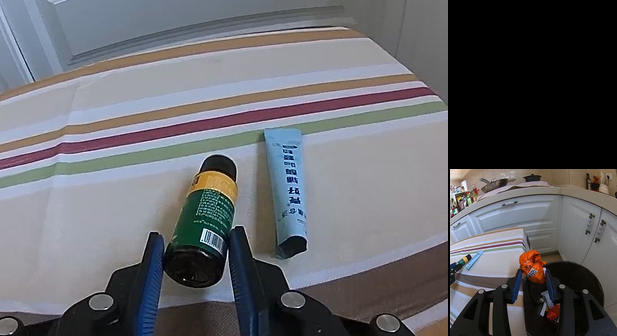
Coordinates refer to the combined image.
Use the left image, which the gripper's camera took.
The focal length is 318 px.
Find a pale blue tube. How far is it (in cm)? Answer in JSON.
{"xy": [288, 193], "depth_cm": 14.4}
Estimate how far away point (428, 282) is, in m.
0.11
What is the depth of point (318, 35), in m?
0.28
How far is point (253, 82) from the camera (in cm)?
23.6
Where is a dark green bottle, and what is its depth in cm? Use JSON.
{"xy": [205, 224], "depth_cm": 11.9}
